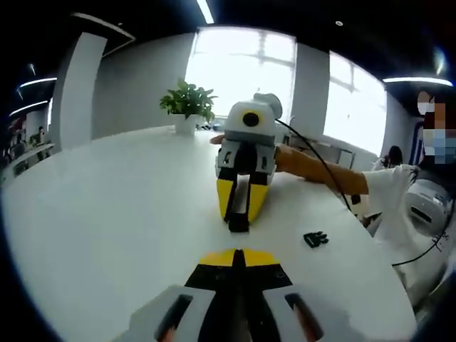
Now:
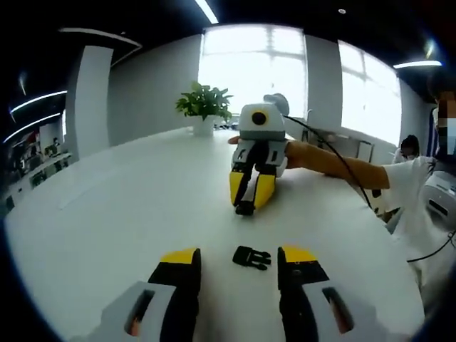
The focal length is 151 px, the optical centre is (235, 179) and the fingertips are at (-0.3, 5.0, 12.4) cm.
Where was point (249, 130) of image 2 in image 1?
[238, 131]
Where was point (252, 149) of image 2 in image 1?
[238, 152]
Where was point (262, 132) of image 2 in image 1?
[252, 135]
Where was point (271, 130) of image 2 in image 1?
[262, 133]
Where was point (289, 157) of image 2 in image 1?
[277, 163]
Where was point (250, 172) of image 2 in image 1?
[236, 178]
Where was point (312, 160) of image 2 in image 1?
[297, 166]
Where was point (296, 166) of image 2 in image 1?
[279, 170]
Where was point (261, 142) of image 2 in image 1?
[248, 144]
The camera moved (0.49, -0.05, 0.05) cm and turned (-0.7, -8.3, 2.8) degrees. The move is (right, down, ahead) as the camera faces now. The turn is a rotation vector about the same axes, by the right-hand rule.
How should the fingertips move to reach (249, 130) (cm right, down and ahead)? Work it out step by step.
Match in image 1: (238, 131)
Lens distortion: small
Without the rotation = (238, 131) rotated by (0.7, 8.3, -2.8) degrees = (258, 128)
Disparity in x = 258 - 249 = 9 px, too small to triangulate
Depth: about 22.9 cm
Right of the camera: about 2.3 cm
Down from the camera: about -7.8 cm
From the fingertips = (right, down, depth) - fingertips = (2.3, -7.8, 22.9) - (-0.3, 5.0, 12.4) = (2.6, -12.8, 10.5) cm
Would closing now pinch that exact spot? no
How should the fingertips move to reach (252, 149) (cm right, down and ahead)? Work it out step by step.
Match in image 1: (238, 152)
Lens distortion: small
Without the rotation = (238, 152) rotated by (0.7, 8.3, -2.8) degrees = (259, 149)
Disparity in x = 259 - 252 = 7 px, too small to triangulate
Depth: about 23.6 cm
Right of the camera: about 2.8 cm
Down from the camera: about -4.9 cm
From the fingertips = (right, down, depth) - fingertips = (2.8, -4.9, 23.6) - (-0.3, 5.0, 12.4) = (3.1, -9.9, 11.2) cm
Would closing now pinch that exact spot? no
